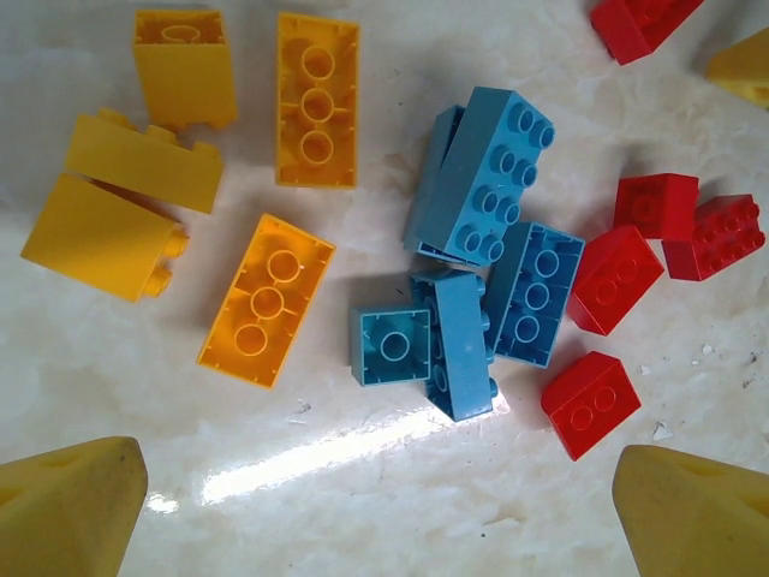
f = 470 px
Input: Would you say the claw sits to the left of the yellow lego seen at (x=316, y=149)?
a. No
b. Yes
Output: a
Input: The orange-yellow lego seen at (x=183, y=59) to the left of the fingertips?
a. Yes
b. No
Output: a
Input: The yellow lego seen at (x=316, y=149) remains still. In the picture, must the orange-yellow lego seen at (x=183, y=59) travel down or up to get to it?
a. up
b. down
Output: b
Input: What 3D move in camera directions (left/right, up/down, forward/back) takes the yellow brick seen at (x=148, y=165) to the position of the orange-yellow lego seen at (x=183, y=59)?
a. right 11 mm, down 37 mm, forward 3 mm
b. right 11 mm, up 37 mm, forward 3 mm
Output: b
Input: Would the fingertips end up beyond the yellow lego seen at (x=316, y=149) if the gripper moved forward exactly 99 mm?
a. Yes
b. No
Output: b
